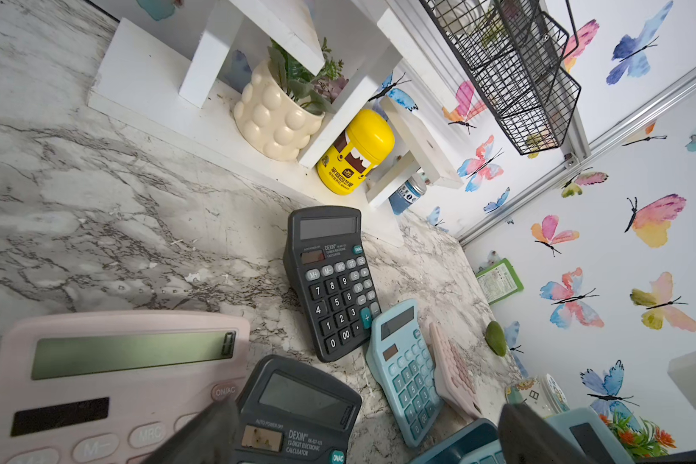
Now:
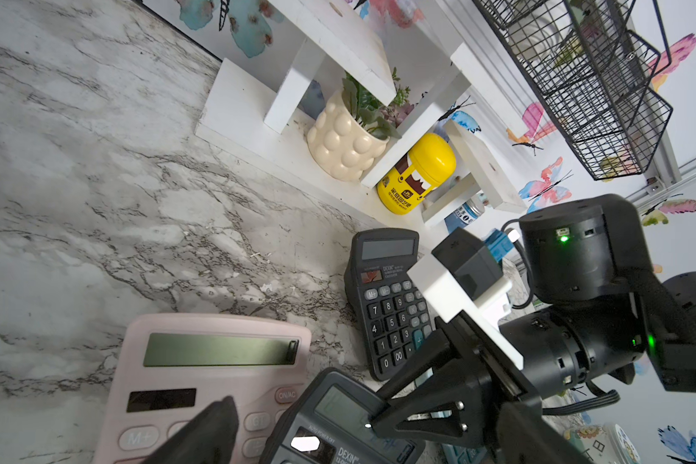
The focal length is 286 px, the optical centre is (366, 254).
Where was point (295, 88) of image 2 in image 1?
[212, 56]
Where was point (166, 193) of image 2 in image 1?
[51, 174]
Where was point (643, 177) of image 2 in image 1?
[560, 152]
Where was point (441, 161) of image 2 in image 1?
[379, 138]
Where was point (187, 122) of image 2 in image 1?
[76, 90]
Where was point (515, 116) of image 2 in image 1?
[447, 91]
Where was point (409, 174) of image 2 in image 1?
[348, 152]
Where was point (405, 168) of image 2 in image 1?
[344, 145]
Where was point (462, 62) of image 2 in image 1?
[391, 32]
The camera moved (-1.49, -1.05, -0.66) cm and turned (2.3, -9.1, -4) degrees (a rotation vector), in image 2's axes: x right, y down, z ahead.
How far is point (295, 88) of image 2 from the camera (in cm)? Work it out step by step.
In image 1: (212, 56)
Lens distortion: small, but non-square pixels can throw off triangulation
Estimated depth ≈ 33.8 cm
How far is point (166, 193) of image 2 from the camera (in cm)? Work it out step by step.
In image 1: (51, 174)
Lens distortion: small
With the camera's turn undone = (51, 174) rotated by (-2.3, 9.1, 4) degrees = (144, 179)
Shift in x = 144 - 166 = -22 px
Pixels from centre = 144 - 366 = -222 px
Depth = (focal length × move right - pixels from centre × move ahead) / shift = (286 × (-1.49) - (-222) × (-0.66)) / (-22) = (-426.14 - 146.52) / (-22) = -572.66 / (-22) = 26.0 cm
